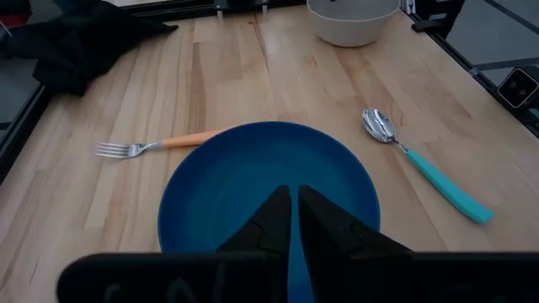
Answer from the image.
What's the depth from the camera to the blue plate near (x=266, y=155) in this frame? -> about 32.4 cm
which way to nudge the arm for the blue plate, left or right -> left
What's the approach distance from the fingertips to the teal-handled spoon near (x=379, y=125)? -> about 25.8 cm
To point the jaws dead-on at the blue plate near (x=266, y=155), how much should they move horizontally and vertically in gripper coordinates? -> 1.7 cm left / 5.6 cm down
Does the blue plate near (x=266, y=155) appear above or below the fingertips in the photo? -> above
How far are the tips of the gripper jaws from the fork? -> about 35.2 cm
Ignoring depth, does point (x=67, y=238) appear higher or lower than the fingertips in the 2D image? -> lower
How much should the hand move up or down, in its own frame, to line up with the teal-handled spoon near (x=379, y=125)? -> 3.3 cm down
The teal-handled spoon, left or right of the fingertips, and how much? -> 13.3 cm right
